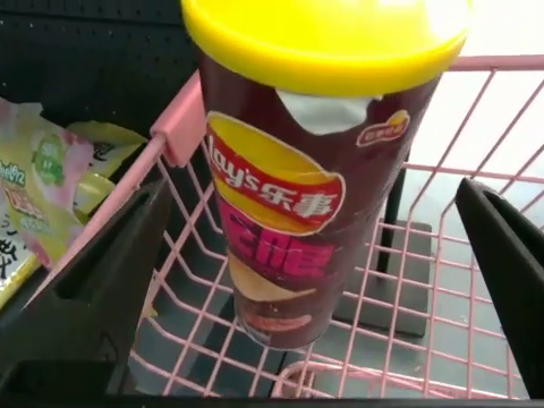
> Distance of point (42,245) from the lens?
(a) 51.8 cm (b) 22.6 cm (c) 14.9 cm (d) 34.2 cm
d
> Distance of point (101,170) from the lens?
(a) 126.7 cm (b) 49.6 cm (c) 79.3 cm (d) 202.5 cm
b
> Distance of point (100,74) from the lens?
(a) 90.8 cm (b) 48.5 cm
b
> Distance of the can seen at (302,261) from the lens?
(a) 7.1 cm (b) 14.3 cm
b
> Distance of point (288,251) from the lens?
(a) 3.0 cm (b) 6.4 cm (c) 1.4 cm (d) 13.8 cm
d
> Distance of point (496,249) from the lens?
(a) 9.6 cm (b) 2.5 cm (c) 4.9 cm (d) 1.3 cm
a
